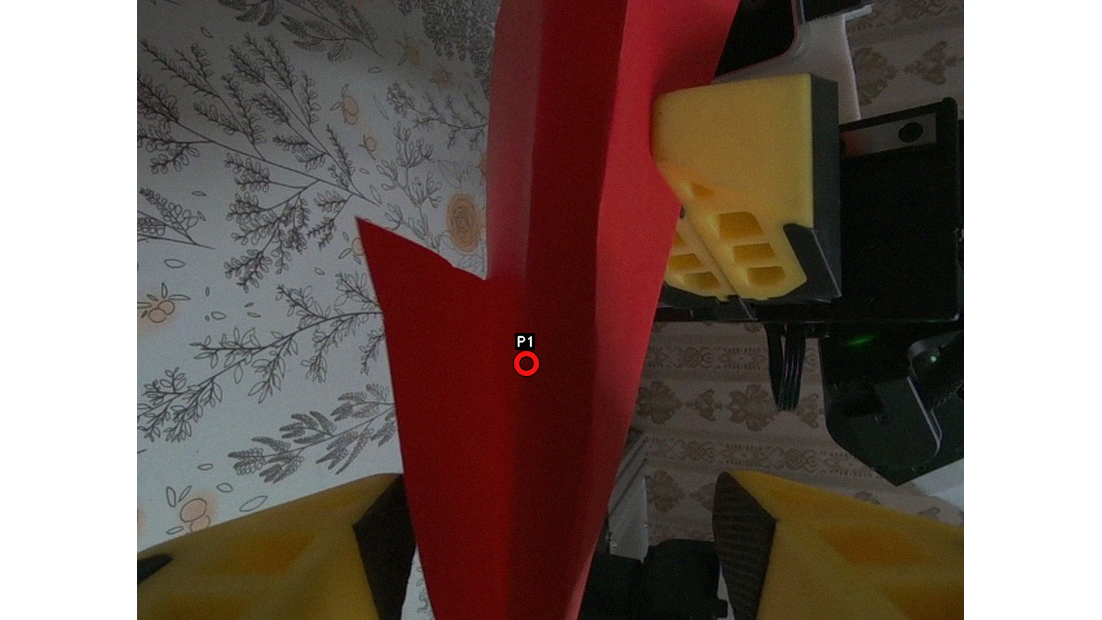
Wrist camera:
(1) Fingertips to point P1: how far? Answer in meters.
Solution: 0.029 m.
